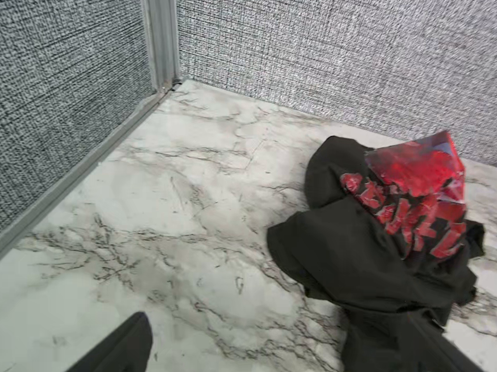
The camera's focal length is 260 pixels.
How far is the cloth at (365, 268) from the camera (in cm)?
24.5
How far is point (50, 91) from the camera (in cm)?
32.6
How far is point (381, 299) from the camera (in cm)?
22.9
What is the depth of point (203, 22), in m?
0.489
